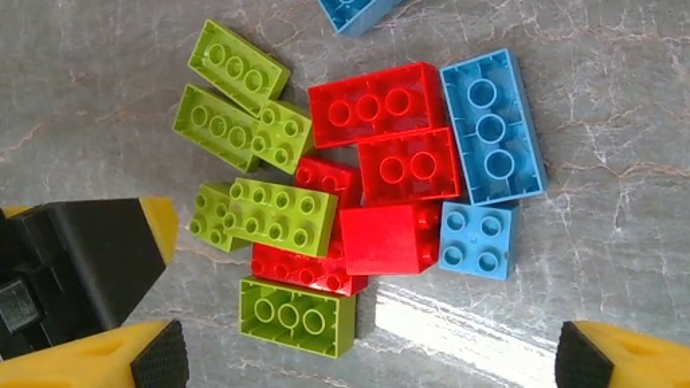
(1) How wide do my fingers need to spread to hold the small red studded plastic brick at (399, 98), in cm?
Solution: 3.0 cm
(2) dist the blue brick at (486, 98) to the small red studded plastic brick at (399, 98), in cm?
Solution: 4.3 cm
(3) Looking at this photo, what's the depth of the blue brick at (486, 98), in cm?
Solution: 23.5 cm
